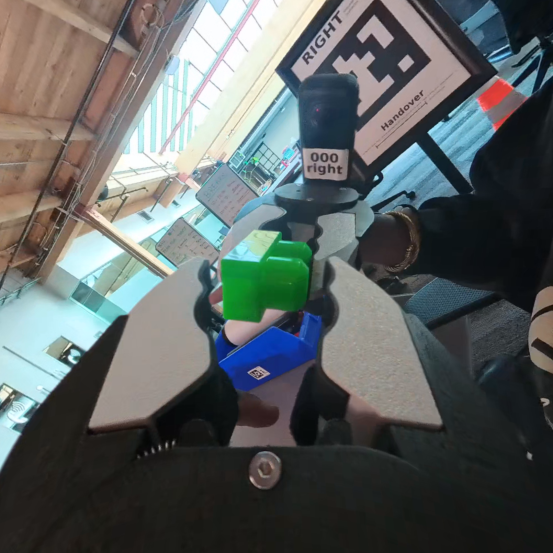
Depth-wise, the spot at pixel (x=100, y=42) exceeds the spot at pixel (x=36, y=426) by 3.20m.
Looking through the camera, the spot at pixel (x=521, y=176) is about 0.27m away.
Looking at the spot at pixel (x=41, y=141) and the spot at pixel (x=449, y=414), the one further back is the spot at pixel (x=41, y=141).
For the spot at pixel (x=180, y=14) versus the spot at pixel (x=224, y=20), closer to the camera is the spot at pixel (x=180, y=14).
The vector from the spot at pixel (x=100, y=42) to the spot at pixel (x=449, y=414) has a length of 4.76m.
